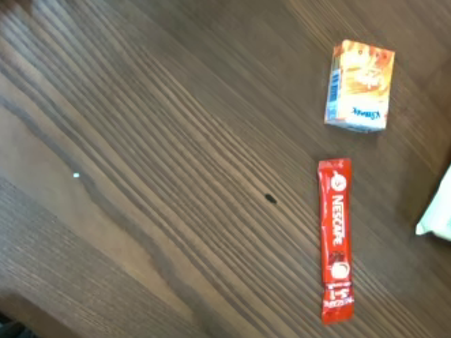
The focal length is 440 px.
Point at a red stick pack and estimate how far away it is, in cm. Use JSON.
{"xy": [335, 169], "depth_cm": 41.3}
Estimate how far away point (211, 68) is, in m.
0.385
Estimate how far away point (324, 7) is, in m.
0.414
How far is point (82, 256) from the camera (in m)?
0.362
